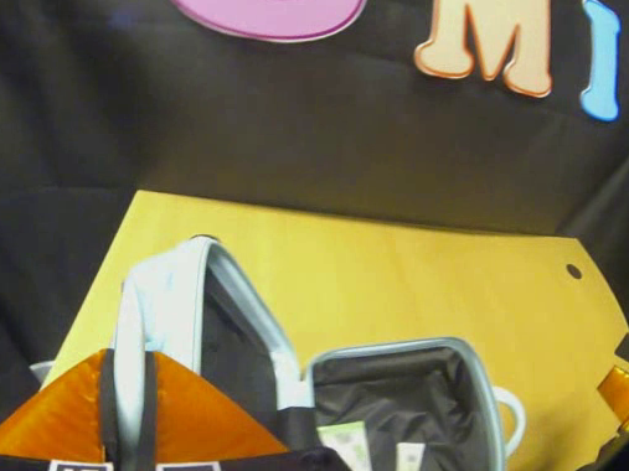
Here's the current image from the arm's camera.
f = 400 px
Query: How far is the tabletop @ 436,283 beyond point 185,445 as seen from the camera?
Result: From the viewpoint, the tabletop @ 436,283 is farther than point 185,445 by approximately 62.7 centimetres.
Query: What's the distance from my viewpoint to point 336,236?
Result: The depth of point 336,236 is 74.6 centimetres.
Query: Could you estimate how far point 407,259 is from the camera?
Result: The image puts point 407,259 at a depth of 74.1 centimetres.
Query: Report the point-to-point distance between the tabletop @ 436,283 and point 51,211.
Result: The distance separating the tabletop @ 436,283 and point 51,211 is roughly 74.6 centimetres.
